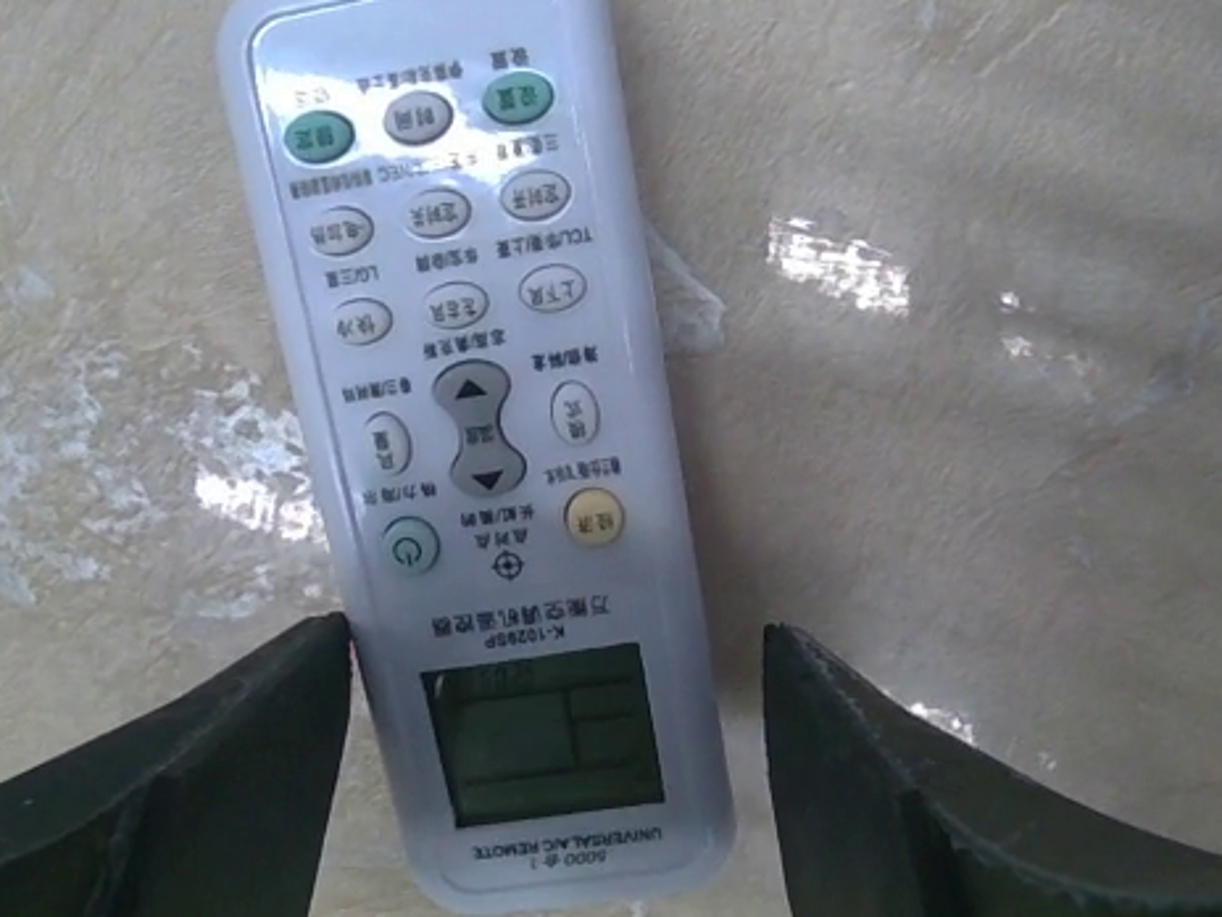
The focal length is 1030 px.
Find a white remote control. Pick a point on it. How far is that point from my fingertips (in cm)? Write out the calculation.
Where the fingertips would meet: at (552, 647), depth ≈ 14.8 cm
White remote control: at (475, 404), depth ≈ 13.2 cm
Forward = object depth − fingertip depth = 13.2 − 14.8 = -1.6 cm
Right of the fingertips ≈ -0.9 cm
Down from the fingertips ≈ -3.4 cm
Straight-line distance = √(forward² + right² + down²) = √((-1.6)² + (-0.9)² + (-3.4)²) = 3.9 cm
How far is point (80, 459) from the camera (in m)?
0.160
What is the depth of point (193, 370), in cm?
15.5
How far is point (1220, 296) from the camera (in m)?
0.144
